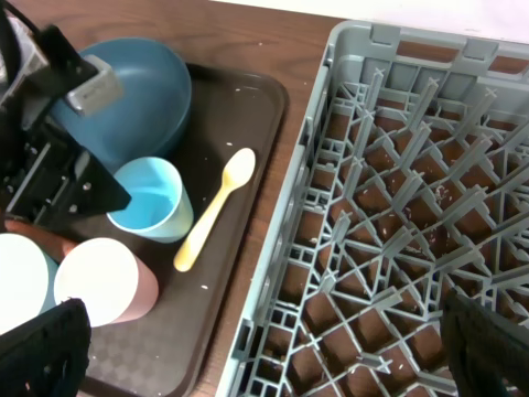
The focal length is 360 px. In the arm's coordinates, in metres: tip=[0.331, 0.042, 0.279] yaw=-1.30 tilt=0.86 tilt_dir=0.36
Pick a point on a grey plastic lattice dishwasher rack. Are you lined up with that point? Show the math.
Grey plastic lattice dishwasher rack: at (449, 189)
Going straight down, the gripper lands at: (288, 349)
Gap right in the image ~ 0.182 m
Gap up in the image ~ 0.164 m
Image right, in the arm's axes = (cos(yaw), sin(yaw)) = (cos(-1.30), sin(-1.30)) = (0.267, -0.964)
Image up, in the arm's axes = (-sin(yaw), cos(yaw)) = (0.964, 0.267)
Move = gap right * image right + gap up * image up = 0.182 * (0.267, -0.964) + 0.164 * (0.964, 0.267) = (0.207, -0.132) m
Target = tip + move = (0.331, 0.042) + (0.207, -0.132) = (0.538, -0.090) m
Length of the move = sqrt(0.207**2 + (-0.132)**2) = 0.246 m
Lined up (within 0.02 m)? 0.246 >= 0.02, so no
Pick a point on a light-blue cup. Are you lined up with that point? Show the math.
Light-blue cup: at (4, 268)
Going straight down, the gripper lands at: (288, 349)
Gap right in the image ~ -0.309 m
Gap up in the image ~ 0.080 m
Image right, in the arm's axes = (cos(yaw), sin(yaw)) = (cos(-1.30), sin(-1.30)) = (0.267, -0.964)
Image up, in the arm's axes = (-sin(yaw), cos(yaw)) = (0.964, 0.267)
Move = gap right * image right + gap up * image up = -0.309 * (0.267, -0.964) + 0.080 * (0.964, 0.267) = (-0.005, 0.319) m
Target = tip + move = (0.331, 0.042) + (-0.005, 0.319) = (0.326, 0.361) m
Length of the move = sqrt((-0.005)**2 + 0.319**2) = 0.319 m
Lined up (within 0.02 m)? 0.319 >= 0.02, so no
